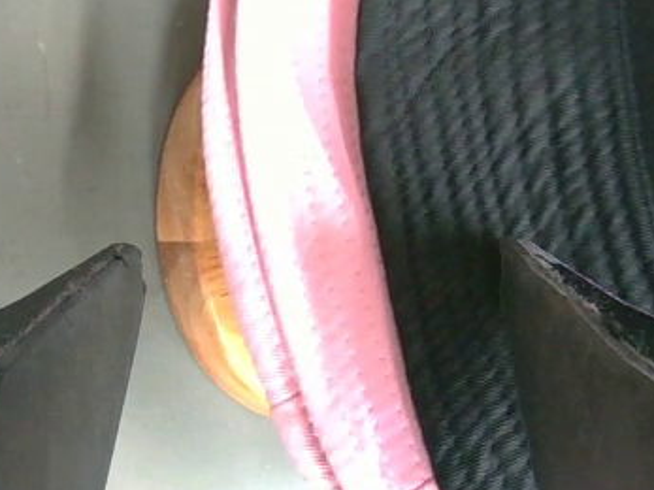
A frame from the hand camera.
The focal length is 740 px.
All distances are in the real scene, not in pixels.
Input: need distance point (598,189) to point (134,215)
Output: About 0.14 m apart.
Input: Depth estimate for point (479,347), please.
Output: The camera is 0.14 m from point (479,347).
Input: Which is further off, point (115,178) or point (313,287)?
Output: Farther: point (115,178)
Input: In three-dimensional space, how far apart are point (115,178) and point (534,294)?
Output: Looks like 0.14 m.
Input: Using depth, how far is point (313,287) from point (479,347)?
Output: Approximately 0.03 m.
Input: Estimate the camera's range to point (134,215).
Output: Point (134,215) sits about 0.23 m away.
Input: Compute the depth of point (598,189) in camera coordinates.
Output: Roughly 0.14 m.
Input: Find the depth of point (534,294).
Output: Roughly 0.13 m.
